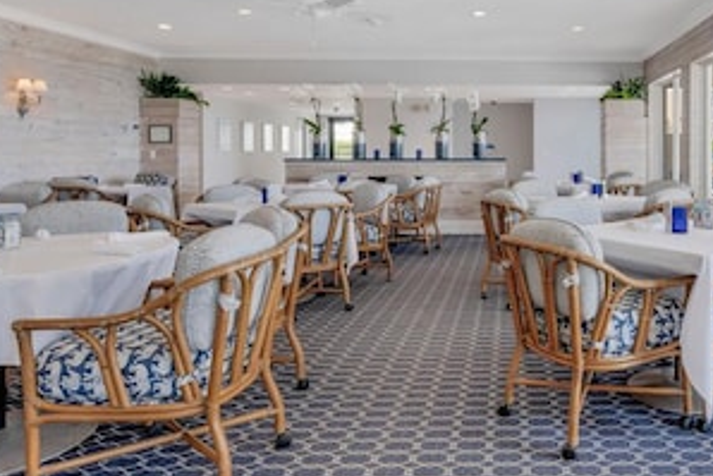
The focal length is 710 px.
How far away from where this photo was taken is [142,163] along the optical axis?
35.9 feet

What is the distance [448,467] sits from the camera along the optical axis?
9.28 feet

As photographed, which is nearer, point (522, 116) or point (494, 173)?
point (494, 173)

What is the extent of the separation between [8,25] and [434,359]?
6455 millimetres

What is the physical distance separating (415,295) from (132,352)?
3629mm

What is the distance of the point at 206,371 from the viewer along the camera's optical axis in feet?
8.86

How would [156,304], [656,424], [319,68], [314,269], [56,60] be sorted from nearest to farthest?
[156,304]
[656,424]
[314,269]
[56,60]
[319,68]

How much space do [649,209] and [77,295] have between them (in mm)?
3778

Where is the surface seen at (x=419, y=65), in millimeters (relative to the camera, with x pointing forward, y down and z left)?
(10576, -2590, -970)

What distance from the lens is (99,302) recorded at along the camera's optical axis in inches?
119

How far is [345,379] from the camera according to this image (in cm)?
397

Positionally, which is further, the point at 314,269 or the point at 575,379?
the point at 314,269

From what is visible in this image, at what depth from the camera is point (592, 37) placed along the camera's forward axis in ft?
28.6

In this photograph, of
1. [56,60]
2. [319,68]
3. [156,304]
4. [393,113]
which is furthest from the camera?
[393,113]

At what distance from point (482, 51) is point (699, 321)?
8121 millimetres

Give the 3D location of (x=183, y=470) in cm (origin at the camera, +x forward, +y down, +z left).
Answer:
(303, 87, 62)

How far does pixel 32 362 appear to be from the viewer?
2.70 m

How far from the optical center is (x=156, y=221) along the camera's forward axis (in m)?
5.70

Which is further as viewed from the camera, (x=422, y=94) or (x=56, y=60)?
(x=422, y=94)

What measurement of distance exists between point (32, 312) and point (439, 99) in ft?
36.0

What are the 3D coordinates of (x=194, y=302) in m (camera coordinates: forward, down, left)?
(2.63, 0.21, 0.51)

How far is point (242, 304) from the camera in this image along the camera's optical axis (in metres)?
2.67

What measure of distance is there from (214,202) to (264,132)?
485 inches
